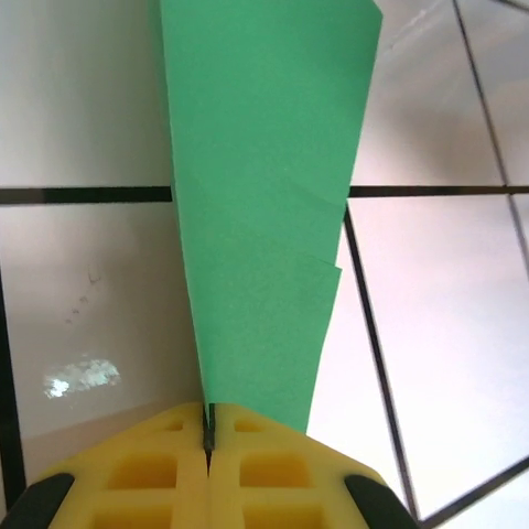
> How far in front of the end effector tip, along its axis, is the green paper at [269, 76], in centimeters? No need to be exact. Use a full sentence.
Along the gripper's pointing direction, the green paper at [269, 76] lies ahead of the fingertips by 6 cm.
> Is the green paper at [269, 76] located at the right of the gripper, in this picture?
yes
